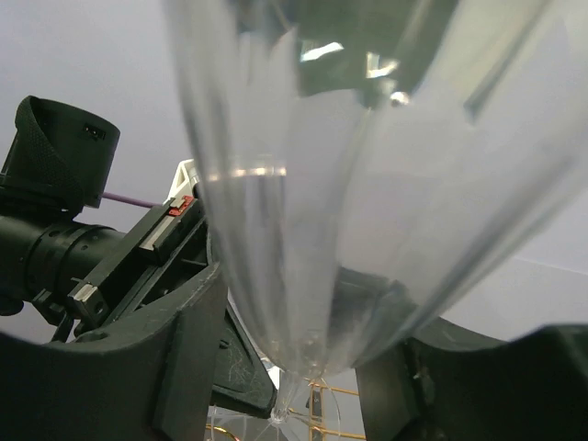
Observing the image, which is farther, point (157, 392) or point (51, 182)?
point (51, 182)

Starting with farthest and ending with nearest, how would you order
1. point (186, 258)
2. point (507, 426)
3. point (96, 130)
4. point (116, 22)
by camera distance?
point (116, 22)
point (96, 130)
point (186, 258)
point (507, 426)

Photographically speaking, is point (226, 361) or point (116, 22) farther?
point (116, 22)

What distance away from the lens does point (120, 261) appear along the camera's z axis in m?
0.181

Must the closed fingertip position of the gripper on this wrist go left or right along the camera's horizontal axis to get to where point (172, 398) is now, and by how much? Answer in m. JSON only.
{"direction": "left", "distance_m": 0.025}

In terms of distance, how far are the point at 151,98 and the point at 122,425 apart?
1.985 feet

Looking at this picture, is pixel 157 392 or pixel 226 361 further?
pixel 226 361

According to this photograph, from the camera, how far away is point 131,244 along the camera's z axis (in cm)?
19.2

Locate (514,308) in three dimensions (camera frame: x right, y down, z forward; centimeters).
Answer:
(39.0, 14.4, 61.7)

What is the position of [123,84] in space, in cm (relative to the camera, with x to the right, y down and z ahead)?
(-26.7, -22.6, 57.8)

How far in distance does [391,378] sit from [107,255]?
158 millimetres

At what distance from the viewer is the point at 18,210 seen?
0.747 feet

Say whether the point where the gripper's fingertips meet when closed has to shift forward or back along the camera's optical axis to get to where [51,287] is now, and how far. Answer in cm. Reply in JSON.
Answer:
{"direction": "forward", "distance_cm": 5.2}

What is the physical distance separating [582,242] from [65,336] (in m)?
0.701

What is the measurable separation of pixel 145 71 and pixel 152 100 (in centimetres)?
4.5

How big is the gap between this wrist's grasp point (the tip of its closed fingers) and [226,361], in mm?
60

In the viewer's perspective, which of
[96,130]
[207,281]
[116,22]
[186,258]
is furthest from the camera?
[116,22]

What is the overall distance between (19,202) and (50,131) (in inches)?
2.00

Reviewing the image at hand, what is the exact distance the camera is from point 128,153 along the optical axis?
60.0 centimetres

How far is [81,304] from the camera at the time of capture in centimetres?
16.0

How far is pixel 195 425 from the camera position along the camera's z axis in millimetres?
103

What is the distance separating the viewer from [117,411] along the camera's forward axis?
61 mm

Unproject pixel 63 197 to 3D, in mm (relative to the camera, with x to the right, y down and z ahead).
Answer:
(-141, -17, 224)

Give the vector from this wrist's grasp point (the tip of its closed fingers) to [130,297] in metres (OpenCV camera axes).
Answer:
(-0.077, 0.018, 0.030)

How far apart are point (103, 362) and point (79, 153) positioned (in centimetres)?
21.1

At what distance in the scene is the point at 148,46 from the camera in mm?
561

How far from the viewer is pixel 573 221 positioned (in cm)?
58.7
